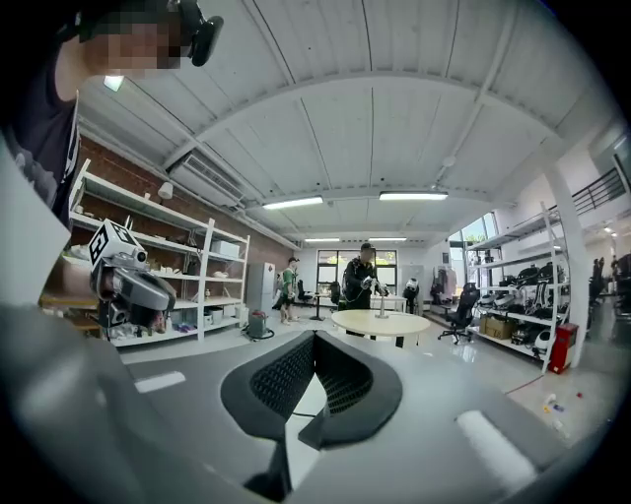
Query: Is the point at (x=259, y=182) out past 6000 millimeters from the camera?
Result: No
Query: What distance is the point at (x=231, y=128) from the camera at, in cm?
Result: 136.3
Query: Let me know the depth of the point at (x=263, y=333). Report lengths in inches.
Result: 97.7
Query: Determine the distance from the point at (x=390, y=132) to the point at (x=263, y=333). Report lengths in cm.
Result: 361.9
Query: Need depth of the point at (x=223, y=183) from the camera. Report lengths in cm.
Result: 220.0
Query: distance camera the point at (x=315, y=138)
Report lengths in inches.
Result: 62.7
